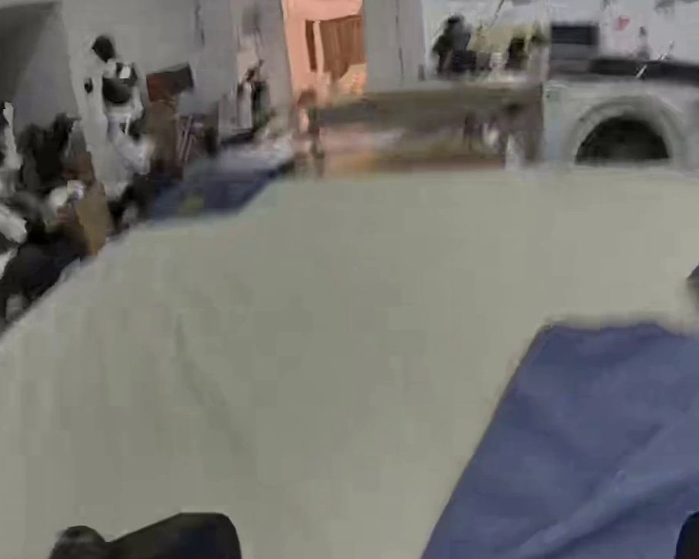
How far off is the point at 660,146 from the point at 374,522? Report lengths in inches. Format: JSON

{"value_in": 60.3}

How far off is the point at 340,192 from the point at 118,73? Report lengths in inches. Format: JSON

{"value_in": 127.1}

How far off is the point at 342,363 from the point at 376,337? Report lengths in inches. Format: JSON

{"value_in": 2.0}

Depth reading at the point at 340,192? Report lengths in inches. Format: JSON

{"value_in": 38.1}

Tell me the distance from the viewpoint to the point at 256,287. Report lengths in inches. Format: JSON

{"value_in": 23.7}

